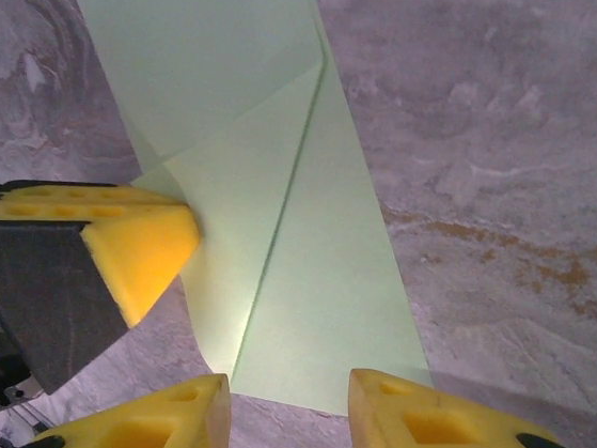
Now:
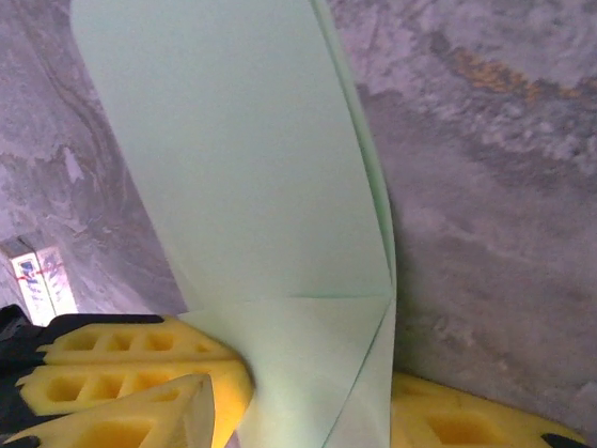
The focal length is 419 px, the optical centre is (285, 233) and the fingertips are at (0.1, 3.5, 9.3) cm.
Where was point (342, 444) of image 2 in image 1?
[282, 265]
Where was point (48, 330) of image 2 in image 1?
[5, 186]
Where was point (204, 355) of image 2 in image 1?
[155, 201]
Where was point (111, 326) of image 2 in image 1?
[66, 187]
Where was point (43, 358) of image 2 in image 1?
[0, 197]
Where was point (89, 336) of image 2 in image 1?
[44, 190]
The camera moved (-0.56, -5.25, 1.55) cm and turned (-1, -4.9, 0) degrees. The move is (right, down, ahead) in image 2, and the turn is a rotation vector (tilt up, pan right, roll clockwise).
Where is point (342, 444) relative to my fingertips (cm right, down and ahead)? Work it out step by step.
In image 1: (282, 265)
Lens distortion: small
With the camera's turn undone = (282, 265) rotated by (1, 4.9, 0) degrees = (318, 258)
Shift in y = 258 - 444 = -186 px
Pixels from centre = 258 - 233 = 25 px
Depth = (focal length * move down - pixels from centre * move ahead) / shift = (419 * (-5.25) - 25 * 1.55) / (-186) = (-2199.75 - 38.75) / (-186) = -2238.5 / (-186) = 12.0 cm
Right of the camera = (x - centre x) * depth / focal length = (342 - 285) * 12.0 / 419 = 1.6 cm
Down from the camera = (y - centre y) * depth / focal length = (444 - 233) * 12.0 / 419 = 6.0 cm
From the fingertips = (right, down, depth) - fingertips = (1.6, 6.0, 12.0) - (0.1, 3.5, 9.3) = (1.5, 2.5, 2.7) cm
Between the fingers? no
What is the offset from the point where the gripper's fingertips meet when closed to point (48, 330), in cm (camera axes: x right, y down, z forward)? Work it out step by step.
In image 1: (5, 186)
Lens distortion: small
With the camera's turn undone = (5, 186) rotated by (1, 4.9, 0) degrees = (54, 181)
Shift in y = 181 - 330 = -149 px
Pixels from centre = 181 - 233 = -52 px
Depth = (focal length * move down - pixels from centre * move ahead) / shift = (419 * (-5.25) - (-52) * 1.55) / (-149) = (-2199.75 - (-80.6)) / (-149) = -2119.15 / (-149) = 14.2 cm
Right of the camera = (x - centre x) * depth / focal length = (48 - 285) * 14.2 / 419 = -8.0 cm
Down from the camera = (y - centre y) * depth / focal length = (330 - 233) * 14.2 / 419 = 3.3 cm
From the fingertips = (right, down, depth) - fingertips = (-8.0, 3.3, 14.2) - (0.1, 3.5, 9.3) = (-8.1, -0.2, 4.9) cm
Between the fingers? no
